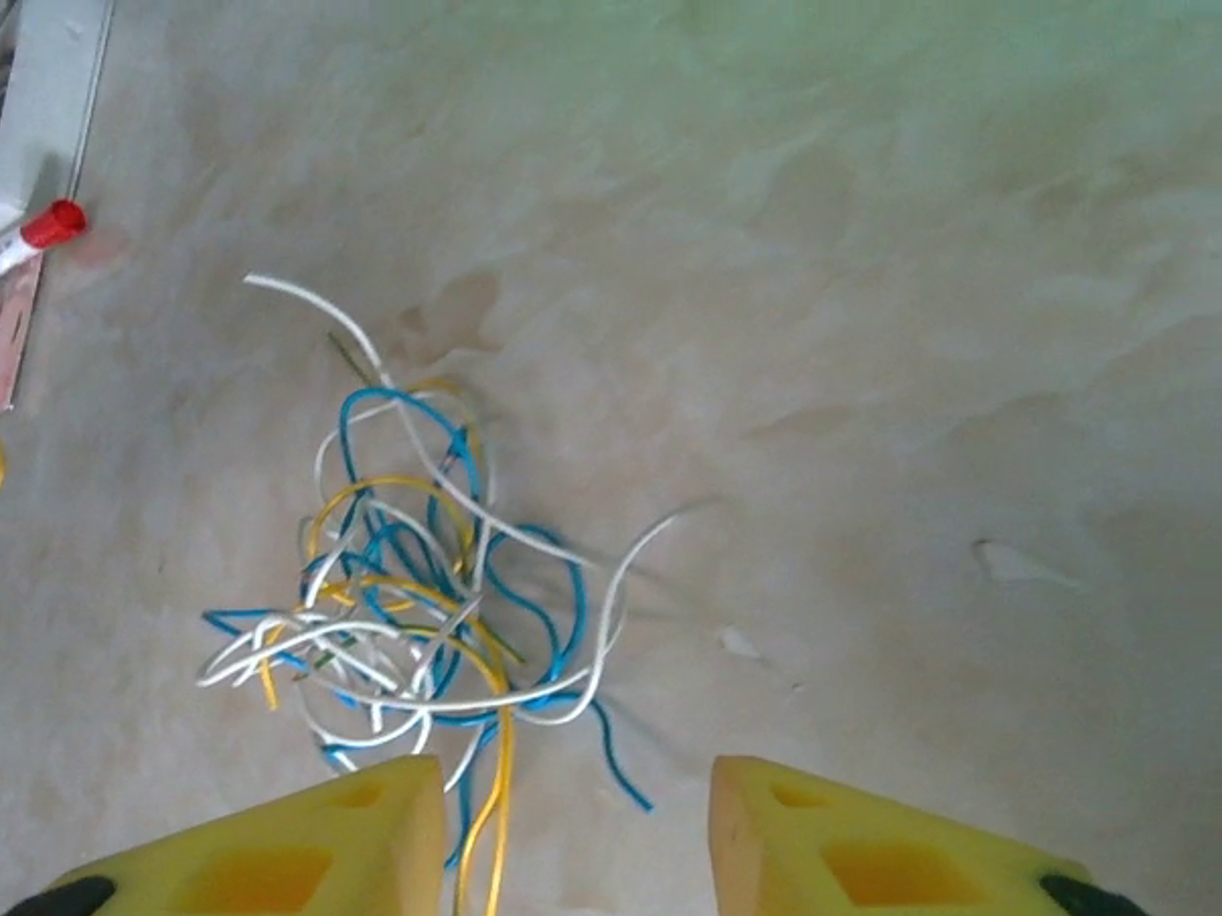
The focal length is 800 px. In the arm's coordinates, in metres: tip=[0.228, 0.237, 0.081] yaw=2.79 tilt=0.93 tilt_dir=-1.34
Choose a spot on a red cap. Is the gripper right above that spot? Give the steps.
Red cap: pixel (61, 221)
Going straight down, the gripper lands at: (802, 769)
Offset right in the image ≈ -0.352 m
Offset up in the image ≈ 0.253 m
Image right, in the arm's axes = (cos(yaw), sin(yaw)) = (cos(2.79), sin(2.79)) = (-0.939, 0.344)
Image up, in the arm's axes = (-sin(yaw), cos(yaw)) = (-0.344, -0.939)
Move = offset right · image right + offset up · image up = -0.352 · (-0.939, 0.344) + 0.253 · (-0.344, -0.939) = (0.243, -0.359) m
New position = tip + move = (0.228, 0.237) + (0.243, -0.359) = (0.471, -0.122) m
Distance to move = √(0.243² + (-0.359)²) = 0.434 m
Lined up (within 0.02 m)? 0.434 ≥ 0.02, so no
